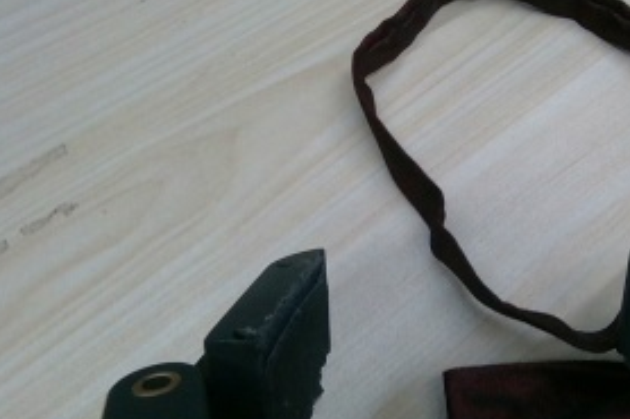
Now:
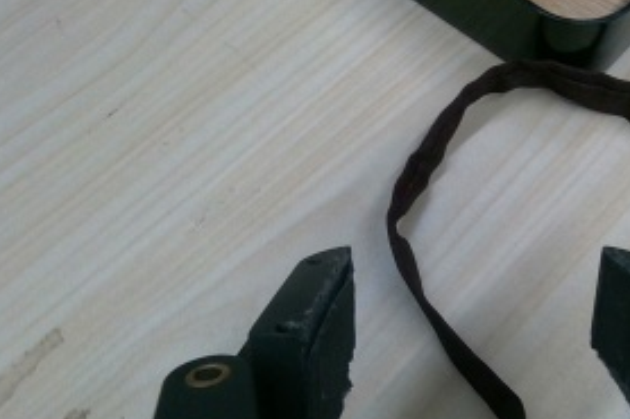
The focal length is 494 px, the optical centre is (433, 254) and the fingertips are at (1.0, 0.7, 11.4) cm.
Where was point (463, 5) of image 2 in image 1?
out of view
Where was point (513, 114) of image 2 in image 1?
[478, 14]
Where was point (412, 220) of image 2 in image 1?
[380, 79]
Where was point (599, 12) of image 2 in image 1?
out of view
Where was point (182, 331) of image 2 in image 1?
[170, 151]
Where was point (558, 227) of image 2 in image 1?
[507, 91]
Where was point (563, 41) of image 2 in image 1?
out of view
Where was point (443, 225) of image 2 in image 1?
[407, 85]
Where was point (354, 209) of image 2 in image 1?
[334, 73]
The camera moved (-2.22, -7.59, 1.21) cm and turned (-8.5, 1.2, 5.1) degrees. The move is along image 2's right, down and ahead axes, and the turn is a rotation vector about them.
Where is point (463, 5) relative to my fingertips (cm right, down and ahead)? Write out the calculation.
Match in image 1: out of view, so can't triangulate
Estimated depth ≈ 16.1 cm
Right of the camera = (x − centre x) × depth / focal length = (463 − 433) × 16.1 / 494 = 1.0 cm
Down from the camera = (y − centre y) × depth / focal length = (5 − 254) × 16.1 / 494 = -8.1 cm
Offset = (right, down, depth) − fingertips = (1.0, -8.1, 16.1) − (1.0, 0.7, 11.4) = (0.0, -8.8, 4.7) cm
Would the fingertips close on that exact spot? no
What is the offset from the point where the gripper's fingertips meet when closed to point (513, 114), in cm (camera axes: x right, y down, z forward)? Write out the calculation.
Match in image 1: (478, 14)
Lens distortion: small
Corrected for the turn = (478, 14) rotated by (8.5, -1.2, -5.1) degrees = (444, -87)
Disparity in y = -87 − 114 = -201 px
Pixels from centre = -87 − 254 = -341 px
Depth = (focal length × move down − pixels from centre × move ahead) / disparity = (494 × (-7.59) − (-341) × 1.21) / (-201) = (-3749.46 − (-412.61)) / (-201) = -3336.85 / (-201) = 16.6 cm
Right of the camera = (x − centre x) × depth / focal length = (513 − 433) × 16.6 / 494 = 2.7 cm
Down from the camera = (y − centre y) × depth / focal length = (114 − 254) × 16.6 / 494 = -4.7 cm
Offset = (right, down, depth) − fingertips = (2.7, -4.7, 16.6) − (1.0, 0.7, 11.4) = (1.7, -5.4, 5.2) cm
Would the fingertips close on that exact spot? no
